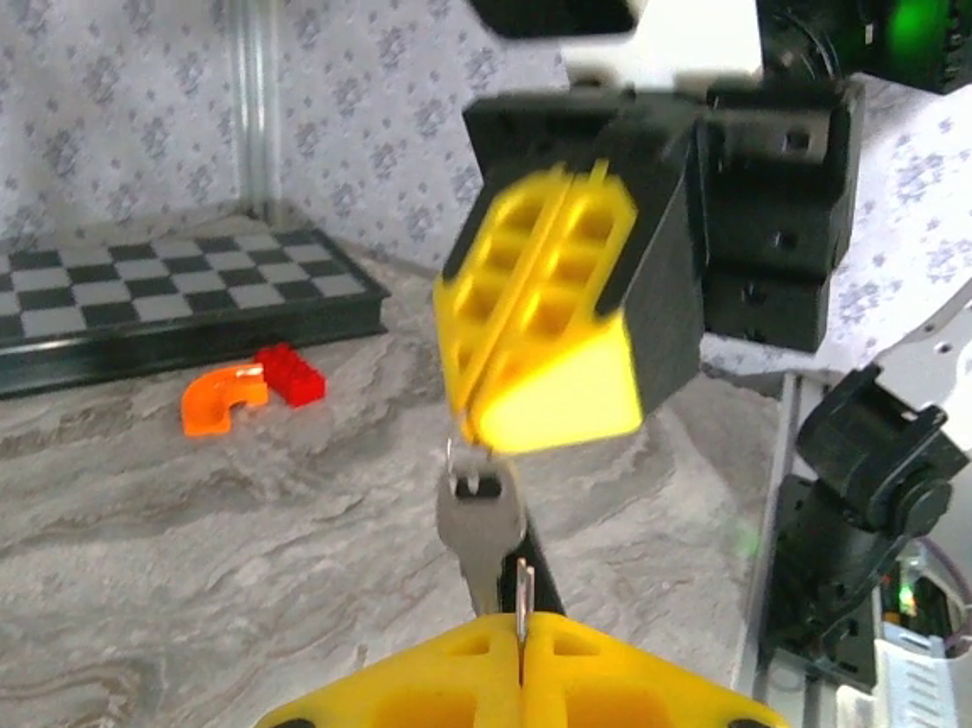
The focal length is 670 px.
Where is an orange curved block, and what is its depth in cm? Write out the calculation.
Location: (227, 387)
Edges: (182, 410), (267, 389)
Size in the image = √((267 - 182)² + (410 - 389)²) = 88 px
True size ≈ 6.6 cm
Depth = focal length × true size / size in the image = 670 × 6.6 / 88 = 50.2 cm
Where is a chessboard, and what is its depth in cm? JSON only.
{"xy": [51, 320], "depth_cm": 51.6}
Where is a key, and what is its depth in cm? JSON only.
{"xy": [479, 502], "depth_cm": 14.6}
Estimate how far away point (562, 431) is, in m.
0.148
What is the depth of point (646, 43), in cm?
15.9
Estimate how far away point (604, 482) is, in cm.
52.6
